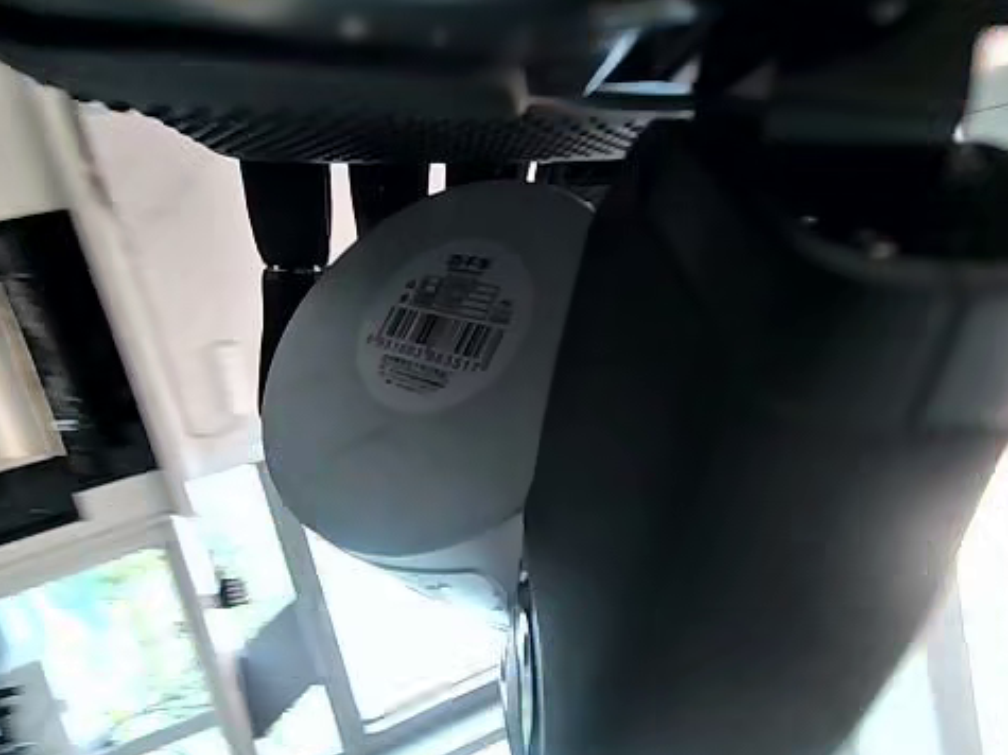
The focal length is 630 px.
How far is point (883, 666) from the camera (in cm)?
5.1
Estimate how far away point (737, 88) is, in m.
0.05
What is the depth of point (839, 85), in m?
0.04
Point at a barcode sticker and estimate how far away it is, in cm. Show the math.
Pixel: (442, 325)
Opposite edges: (390, 405), (500, 246)
Apparent size = √((500 − 390)² + (405 − 246)²) = 193 px
True size ≈ 2.8 cm
Depth = focal length × true size ÷ apparent size = 630 × 2.8 ÷ 193 = 9.1 cm
